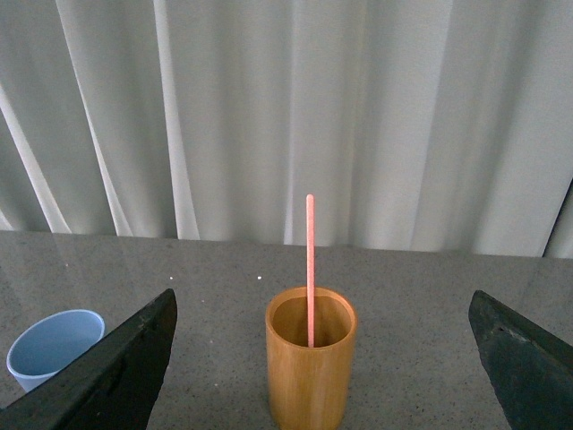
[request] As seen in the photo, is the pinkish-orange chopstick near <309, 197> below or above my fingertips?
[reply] Above
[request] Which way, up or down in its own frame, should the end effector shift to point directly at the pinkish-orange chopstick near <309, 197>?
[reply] Down
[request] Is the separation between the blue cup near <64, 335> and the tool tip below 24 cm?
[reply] No
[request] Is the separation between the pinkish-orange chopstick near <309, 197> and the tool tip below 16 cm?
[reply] No
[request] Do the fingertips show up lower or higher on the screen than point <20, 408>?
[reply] Higher
